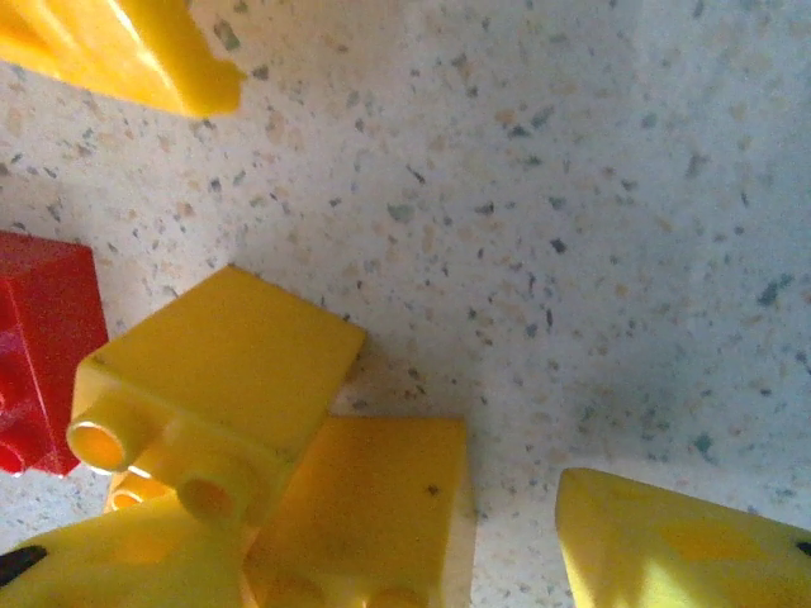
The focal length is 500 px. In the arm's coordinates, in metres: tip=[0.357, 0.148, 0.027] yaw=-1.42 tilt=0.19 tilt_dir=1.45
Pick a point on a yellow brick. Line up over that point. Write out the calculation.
Yellow brick: at (368, 507)
Where the gripper would land: (414, 493)
Gap right in the picture ~ -0.006 m
Gap up in the picture ~ 0.004 m
Picture right, in the arm's axes = (cos(yaw), sin(yaw)) = (cos(-1.42), sin(-1.42)) = (0.150, -0.989)
Picture up, in the arm's axes = (-sin(yaw), cos(yaw)) = (0.989, 0.150)
Move = gap right * picture right + gap up * picture up = -0.006 * (0.150, -0.989) + 0.004 * (0.989, 0.150) = (0.003, 0.007) m
Target = tip + move = (0.357, 0.148) + (0.003, 0.007) = (0.360, 0.155) m
Length of the move = sqrt(0.003**2 + 0.007**2) = 0.008 m
Lined up already (within 0.02 m)? 0.008 < 0.02, so yes
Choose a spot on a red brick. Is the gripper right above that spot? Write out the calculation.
Red brick: at (44, 342)
Where the gripper would land: (414, 493)
Gap right in the picture ~ -0.075 m
Gap up in the picture ~ 0.026 m
Picture right, in the arm's axes = (cos(yaw), sin(yaw)) = (cos(-1.42), sin(-1.42)) = (0.150, -0.989)
Picture up, in the arm's axes = (-sin(yaw), cos(yaw)) = (0.989, 0.150)
Move = gap right * picture right + gap up * picture up = -0.075 * (0.150, -0.989) + 0.026 * (0.989, 0.150) = (0.014, 0.078) m
Target = tip + move = (0.357, 0.148) + (0.014, 0.078) = (0.371, 0.226) m
Length of the move = sqrt(0.014**2 + 0.078**2) = 0.079 m
Lined up (within 0.02 m)? 0.079 >= 0.02, so no
